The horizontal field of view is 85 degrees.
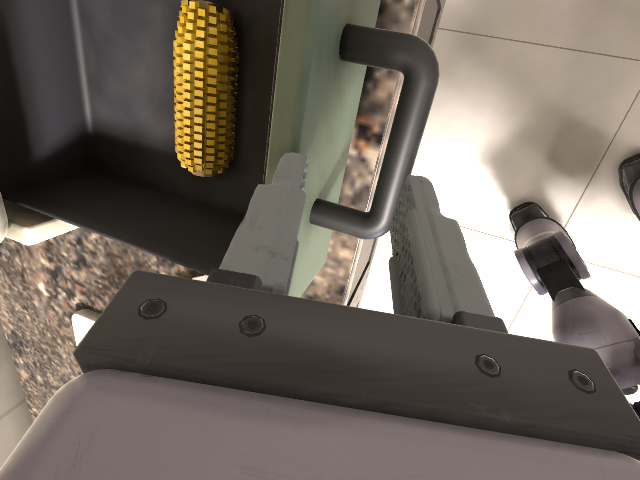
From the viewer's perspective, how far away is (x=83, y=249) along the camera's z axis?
49.1cm

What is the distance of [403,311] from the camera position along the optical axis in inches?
4.49

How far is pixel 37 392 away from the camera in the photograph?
72.2 cm

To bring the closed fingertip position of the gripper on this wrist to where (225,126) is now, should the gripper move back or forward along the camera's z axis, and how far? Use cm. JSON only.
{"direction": "forward", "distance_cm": 11.9}

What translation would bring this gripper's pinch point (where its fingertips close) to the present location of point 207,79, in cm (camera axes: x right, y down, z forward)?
(-9.3, -9.3, 9.4)

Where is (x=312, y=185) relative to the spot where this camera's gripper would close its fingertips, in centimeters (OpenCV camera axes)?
(-1.8, -1.3, 6.0)

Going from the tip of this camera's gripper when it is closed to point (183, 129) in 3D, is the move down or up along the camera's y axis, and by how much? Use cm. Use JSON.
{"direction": "up", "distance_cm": 6.4}

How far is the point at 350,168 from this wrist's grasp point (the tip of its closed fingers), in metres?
0.172

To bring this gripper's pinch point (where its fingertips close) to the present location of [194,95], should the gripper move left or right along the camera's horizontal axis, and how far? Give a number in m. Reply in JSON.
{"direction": "left", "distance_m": 0.104}

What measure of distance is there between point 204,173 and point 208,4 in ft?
0.381

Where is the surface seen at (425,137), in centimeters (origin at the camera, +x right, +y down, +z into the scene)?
(34.4, -33.4, 113.1)

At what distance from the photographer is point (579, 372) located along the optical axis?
2.55 inches

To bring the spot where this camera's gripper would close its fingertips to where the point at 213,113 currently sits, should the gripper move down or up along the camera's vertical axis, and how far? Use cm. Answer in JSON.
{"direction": "up", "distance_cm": 7.4}

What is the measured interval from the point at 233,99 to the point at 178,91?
4.0 centimetres

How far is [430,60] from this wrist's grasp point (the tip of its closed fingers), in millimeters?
83

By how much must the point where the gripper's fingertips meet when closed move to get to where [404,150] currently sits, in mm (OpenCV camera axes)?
(33, -29, 39)

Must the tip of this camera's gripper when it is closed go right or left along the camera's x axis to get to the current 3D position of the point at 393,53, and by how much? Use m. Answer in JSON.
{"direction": "right", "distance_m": 0.023}

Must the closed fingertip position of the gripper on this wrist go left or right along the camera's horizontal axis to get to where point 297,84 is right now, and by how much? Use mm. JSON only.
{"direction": "left", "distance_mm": 24}

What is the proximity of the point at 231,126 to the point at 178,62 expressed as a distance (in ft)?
0.180

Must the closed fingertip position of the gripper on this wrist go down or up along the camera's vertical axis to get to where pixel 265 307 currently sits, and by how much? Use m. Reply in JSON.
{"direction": "down", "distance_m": 0.033}
